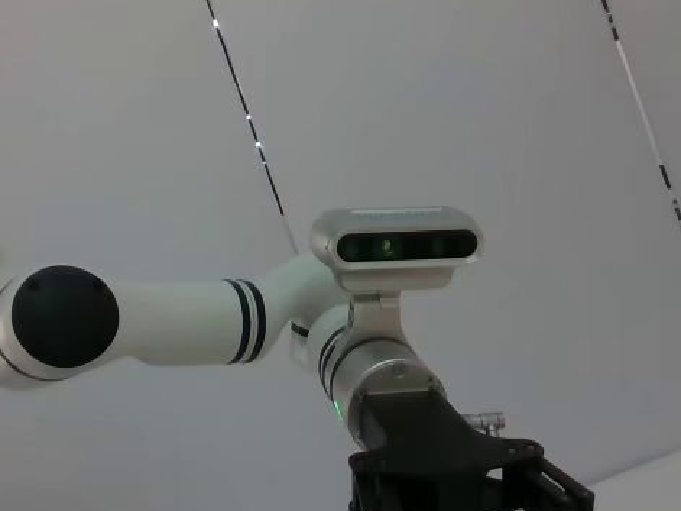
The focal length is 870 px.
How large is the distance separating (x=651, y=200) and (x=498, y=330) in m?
0.212

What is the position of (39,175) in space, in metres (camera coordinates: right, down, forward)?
(-0.303, -0.080, 0.885)

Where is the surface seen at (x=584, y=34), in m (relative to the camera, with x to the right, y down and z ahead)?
(0.254, -0.230, 0.935)

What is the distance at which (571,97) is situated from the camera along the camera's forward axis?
93.6 centimetres

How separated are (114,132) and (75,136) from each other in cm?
3.9

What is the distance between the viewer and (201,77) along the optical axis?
2.974 ft

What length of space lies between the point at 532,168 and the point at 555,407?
254 mm

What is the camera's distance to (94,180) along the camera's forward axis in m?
0.891

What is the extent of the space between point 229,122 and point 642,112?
435mm

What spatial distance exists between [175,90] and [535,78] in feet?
1.230

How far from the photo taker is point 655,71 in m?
0.905

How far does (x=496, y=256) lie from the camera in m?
0.931

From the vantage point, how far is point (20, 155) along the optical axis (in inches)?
34.81

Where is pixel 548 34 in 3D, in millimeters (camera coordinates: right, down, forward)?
(217, -230, 934)

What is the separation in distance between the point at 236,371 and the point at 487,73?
0.407 m

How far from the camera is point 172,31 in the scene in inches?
35.64

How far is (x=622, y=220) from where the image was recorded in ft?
3.082

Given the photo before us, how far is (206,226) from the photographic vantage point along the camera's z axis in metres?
0.901
